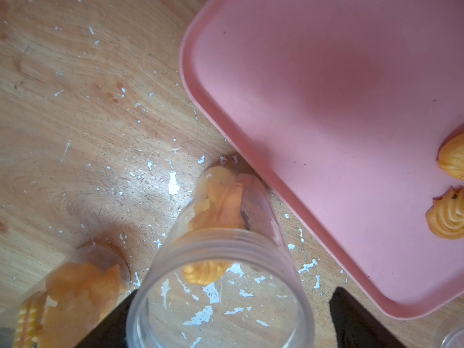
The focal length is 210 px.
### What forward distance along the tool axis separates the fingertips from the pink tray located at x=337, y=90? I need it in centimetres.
10.9

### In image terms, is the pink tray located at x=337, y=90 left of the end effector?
no

